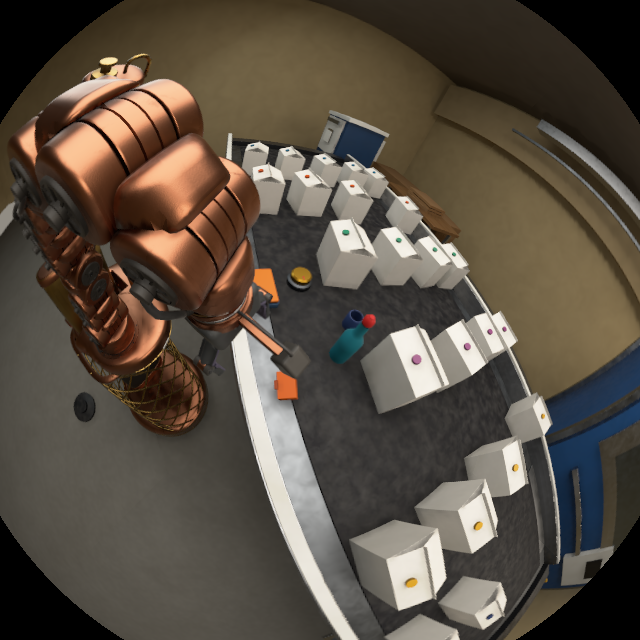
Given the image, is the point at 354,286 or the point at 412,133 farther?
the point at 412,133

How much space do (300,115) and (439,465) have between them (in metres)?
5.374

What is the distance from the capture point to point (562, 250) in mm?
2069

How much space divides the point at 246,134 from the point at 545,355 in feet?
22.895

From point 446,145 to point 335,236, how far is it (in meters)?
5.520

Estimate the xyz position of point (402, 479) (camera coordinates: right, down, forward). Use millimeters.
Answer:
(294, 569, 630)

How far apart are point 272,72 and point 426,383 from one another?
505.3 cm

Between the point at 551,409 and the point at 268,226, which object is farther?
the point at 551,409

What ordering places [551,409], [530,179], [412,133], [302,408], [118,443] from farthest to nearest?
[412,133], [530,179], [551,409], [118,443], [302,408]

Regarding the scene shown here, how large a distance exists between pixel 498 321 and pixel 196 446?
2.012 meters

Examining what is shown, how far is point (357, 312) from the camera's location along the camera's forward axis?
0.910 metres

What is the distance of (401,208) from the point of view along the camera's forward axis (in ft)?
5.218

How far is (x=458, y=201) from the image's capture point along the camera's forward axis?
3.855 m

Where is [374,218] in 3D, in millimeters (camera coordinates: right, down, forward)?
(442, -822, 1672)

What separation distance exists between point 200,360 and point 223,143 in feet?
16.322

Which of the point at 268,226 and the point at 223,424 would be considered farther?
the point at 223,424

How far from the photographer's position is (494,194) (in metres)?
3.045

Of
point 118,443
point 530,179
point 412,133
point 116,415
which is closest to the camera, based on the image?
point 118,443

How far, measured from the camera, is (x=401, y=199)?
1612 millimetres

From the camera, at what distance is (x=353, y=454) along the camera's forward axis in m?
0.644

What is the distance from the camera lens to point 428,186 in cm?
447.4

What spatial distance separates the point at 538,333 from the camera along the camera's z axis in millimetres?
2686

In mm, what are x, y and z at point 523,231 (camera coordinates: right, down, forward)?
(3707, -1612, 2705)
